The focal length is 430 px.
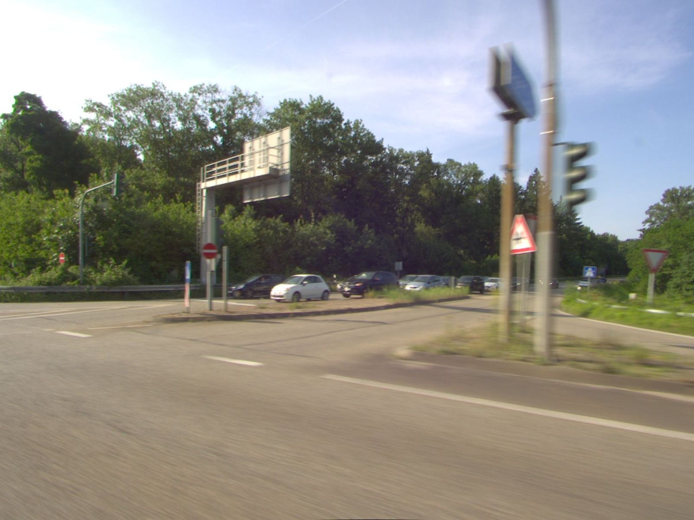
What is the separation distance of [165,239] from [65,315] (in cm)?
1499

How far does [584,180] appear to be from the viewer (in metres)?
6.79

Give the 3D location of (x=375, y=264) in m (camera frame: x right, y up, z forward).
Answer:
(3.59, -0.52, 52.49)

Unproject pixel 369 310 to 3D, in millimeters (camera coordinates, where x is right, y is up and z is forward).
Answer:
(1043, -2204, 19399)

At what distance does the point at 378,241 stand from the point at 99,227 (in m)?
32.5

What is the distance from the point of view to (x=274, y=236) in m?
40.0

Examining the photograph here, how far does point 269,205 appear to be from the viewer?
5219 centimetres

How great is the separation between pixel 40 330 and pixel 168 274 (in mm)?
18043

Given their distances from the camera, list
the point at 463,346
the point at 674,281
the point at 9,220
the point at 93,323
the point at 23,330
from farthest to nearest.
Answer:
the point at 674,281, the point at 9,220, the point at 93,323, the point at 23,330, the point at 463,346

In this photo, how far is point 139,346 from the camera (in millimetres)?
8952

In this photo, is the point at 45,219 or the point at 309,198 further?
the point at 309,198

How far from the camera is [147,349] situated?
873cm

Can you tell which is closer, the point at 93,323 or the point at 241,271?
the point at 93,323

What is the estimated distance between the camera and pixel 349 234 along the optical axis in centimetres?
4501

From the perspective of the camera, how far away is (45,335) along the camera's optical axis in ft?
34.8

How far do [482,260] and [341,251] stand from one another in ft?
107

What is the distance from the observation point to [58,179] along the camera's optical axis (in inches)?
1805

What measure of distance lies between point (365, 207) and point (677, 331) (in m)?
48.9

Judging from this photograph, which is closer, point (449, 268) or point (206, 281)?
point (206, 281)

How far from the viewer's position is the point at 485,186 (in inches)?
2531

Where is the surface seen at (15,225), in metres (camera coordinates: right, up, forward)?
(-22.31, 2.20, 29.94)

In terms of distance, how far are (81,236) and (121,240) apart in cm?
388

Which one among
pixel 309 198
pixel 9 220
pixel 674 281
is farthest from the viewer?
pixel 674 281
